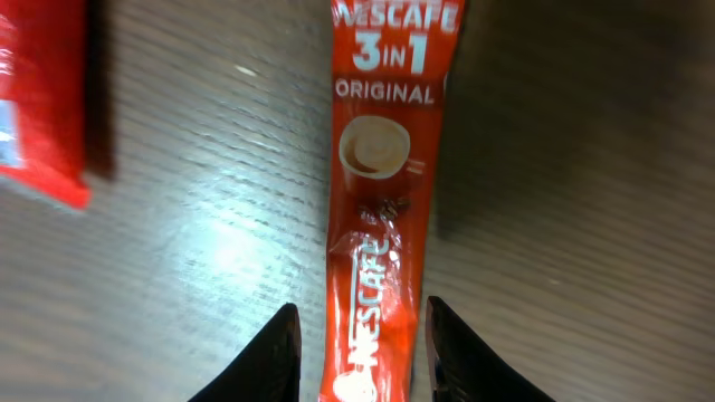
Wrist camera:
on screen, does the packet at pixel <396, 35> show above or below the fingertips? above
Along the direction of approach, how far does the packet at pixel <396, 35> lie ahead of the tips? 0.8 in
